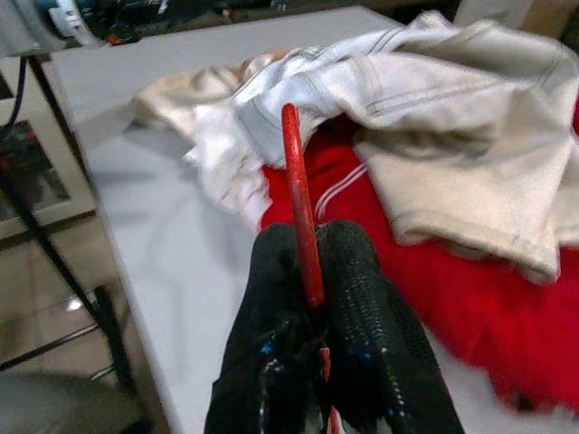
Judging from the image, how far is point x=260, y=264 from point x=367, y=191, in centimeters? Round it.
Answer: 18 centimeters
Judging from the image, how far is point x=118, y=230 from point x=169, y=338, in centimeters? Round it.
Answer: 11 centimeters
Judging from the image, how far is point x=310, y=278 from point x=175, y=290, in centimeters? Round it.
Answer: 21 centimeters
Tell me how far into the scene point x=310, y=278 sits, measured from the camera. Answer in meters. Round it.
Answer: 0.07 meters
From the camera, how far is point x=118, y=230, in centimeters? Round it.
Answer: 29 centimeters
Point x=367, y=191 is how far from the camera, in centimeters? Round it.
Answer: 25 centimeters
